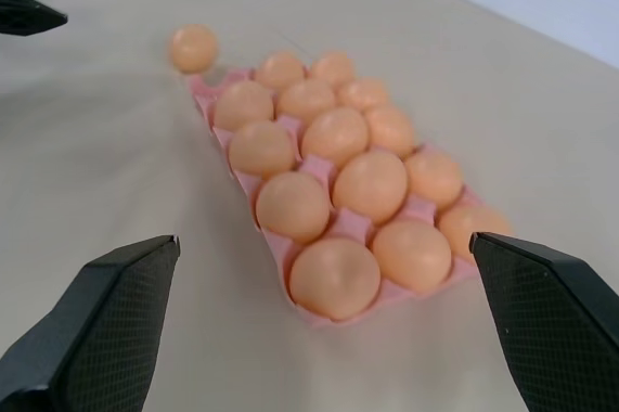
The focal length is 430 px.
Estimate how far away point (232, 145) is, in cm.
25.6
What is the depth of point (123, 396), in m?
0.070
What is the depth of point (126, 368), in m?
0.072
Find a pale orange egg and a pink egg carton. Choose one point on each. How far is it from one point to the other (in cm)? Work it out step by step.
Pale orange egg: at (335, 279), depth ≈ 19.7 cm
Pink egg carton: at (347, 224), depth ≈ 22.6 cm
Difference in the image plane ≈ 2.6 cm
Depth difference = 22.6 - 19.7 = 2.9 cm
Straight-line distance = √(difference in the image plane² + depth difference²) = √(2.6² + 2.9²) = 3.9 cm
